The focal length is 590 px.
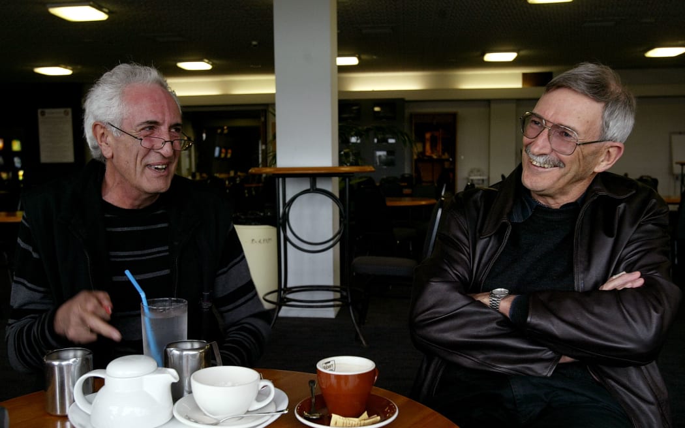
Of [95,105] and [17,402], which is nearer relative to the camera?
[17,402]

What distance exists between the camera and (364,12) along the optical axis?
6.62 metres

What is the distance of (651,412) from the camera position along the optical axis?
147 cm

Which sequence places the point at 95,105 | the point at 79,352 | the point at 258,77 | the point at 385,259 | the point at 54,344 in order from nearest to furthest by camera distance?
the point at 79,352, the point at 54,344, the point at 95,105, the point at 385,259, the point at 258,77

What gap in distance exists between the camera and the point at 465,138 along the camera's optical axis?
1209cm

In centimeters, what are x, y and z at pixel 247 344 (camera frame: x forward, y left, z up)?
(153, 25, -34)

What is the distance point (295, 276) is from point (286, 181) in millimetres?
792

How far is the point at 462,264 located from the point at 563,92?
58cm

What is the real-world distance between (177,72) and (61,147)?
3.13 metres

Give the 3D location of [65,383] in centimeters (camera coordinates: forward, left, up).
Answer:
(103, 48, -30)

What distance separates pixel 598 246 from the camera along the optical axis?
63.9 inches

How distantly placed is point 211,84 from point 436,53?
495 centimetres

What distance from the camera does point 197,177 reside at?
40.8ft

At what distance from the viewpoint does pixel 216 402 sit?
2.98 ft

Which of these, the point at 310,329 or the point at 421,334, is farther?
the point at 310,329

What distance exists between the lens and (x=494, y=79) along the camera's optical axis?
11.5m

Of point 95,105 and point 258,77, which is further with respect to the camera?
point 258,77

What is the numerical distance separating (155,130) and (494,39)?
24.3 feet

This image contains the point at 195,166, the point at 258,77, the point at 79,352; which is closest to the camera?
the point at 79,352

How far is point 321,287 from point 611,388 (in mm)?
2961

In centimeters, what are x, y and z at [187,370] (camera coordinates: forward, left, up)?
(104, 28, -28)

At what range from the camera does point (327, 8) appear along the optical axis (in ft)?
15.3

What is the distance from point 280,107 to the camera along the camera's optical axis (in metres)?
4.71
